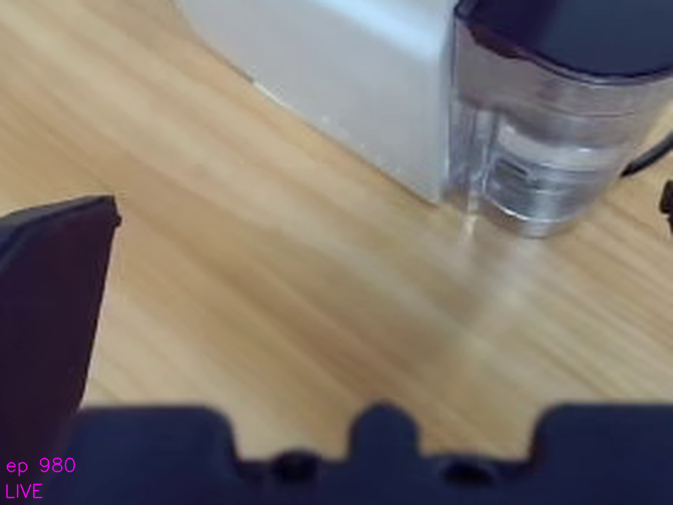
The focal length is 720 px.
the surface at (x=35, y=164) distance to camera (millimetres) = 412
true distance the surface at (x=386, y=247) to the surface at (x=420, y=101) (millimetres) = 116
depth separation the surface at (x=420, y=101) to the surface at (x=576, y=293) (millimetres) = 83
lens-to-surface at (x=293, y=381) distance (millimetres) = 360
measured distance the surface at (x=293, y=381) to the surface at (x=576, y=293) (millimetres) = 147
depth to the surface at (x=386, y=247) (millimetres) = 373
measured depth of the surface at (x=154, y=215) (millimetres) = 394
